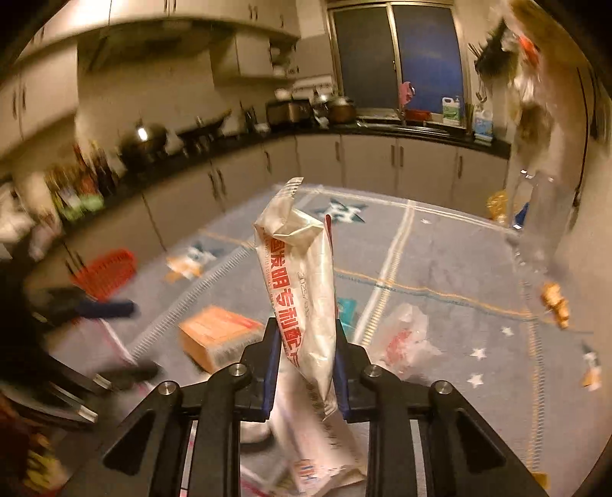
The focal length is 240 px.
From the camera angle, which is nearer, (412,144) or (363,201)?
(363,201)

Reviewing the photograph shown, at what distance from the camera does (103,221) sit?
0.647 meters

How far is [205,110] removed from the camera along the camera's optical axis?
136.2 cm

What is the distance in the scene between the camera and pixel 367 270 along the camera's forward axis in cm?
29.2

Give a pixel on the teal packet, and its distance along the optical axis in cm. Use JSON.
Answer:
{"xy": [346, 310], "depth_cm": 24.3}

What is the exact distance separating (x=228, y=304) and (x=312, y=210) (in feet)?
0.856

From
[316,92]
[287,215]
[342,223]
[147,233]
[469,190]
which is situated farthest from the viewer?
[316,92]

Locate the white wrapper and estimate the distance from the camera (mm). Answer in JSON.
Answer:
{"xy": [298, 267], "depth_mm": 116}

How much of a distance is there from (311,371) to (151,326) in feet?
0.783

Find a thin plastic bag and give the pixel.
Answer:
[405,340]

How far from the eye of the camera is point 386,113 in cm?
158.0

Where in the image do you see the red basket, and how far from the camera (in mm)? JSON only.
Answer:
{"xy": [107, 271], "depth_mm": 404}

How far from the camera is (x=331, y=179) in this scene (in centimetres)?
158.4

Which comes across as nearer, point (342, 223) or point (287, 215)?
point (287, 215)

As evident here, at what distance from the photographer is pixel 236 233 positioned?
0.401m

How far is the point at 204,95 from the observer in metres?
1.292

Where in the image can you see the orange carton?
(217, 337)

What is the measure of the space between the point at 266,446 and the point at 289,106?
5.737ft

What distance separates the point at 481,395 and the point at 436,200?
4.571ft

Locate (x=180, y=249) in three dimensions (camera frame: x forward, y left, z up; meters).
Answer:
(0.376, 0.214, 0.025)

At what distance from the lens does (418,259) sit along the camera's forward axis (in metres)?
0.297

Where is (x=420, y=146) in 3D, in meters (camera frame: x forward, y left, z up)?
(1.123, -0.697, 0.688)
